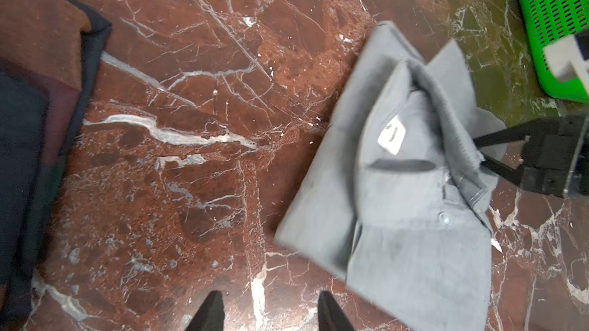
Operator: Pulling the grey cloth at (x=386, y=218) to centre it in the picture: is the leading edge its right or left side?
Robot: left
Operator: If this photo were printed across a two-page spread, which page would the grey cloth at (x=386, y=218) be on, right or left?
Robot: right
